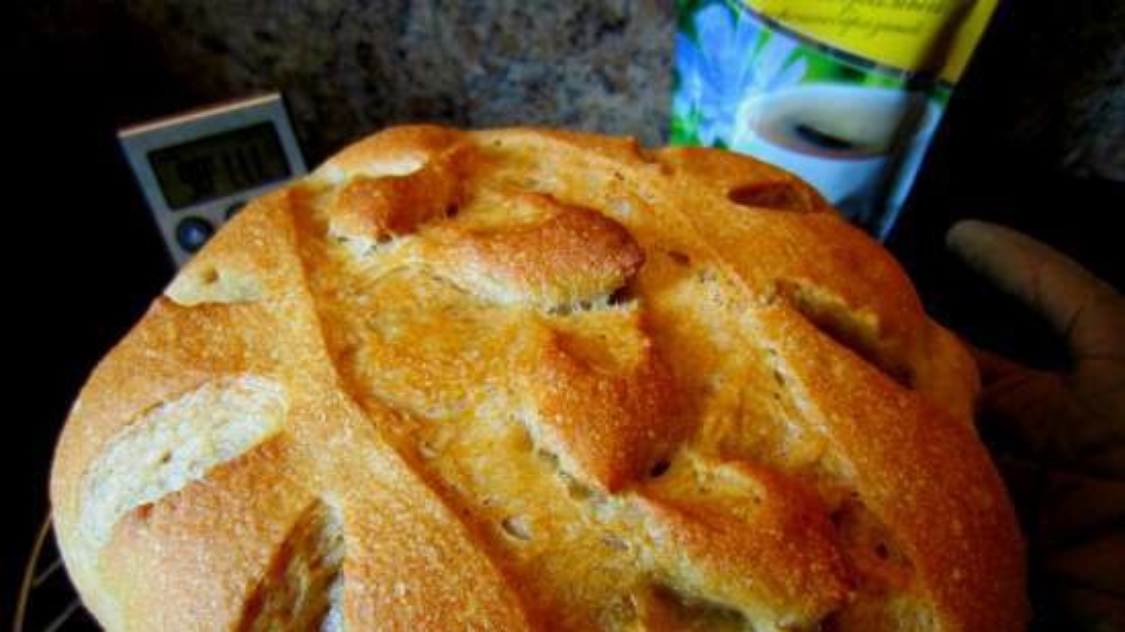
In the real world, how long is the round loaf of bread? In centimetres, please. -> 22.0
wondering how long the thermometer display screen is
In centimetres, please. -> 5.0
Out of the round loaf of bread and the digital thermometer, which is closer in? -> round loaf of bread
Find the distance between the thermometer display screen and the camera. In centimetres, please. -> 35.8
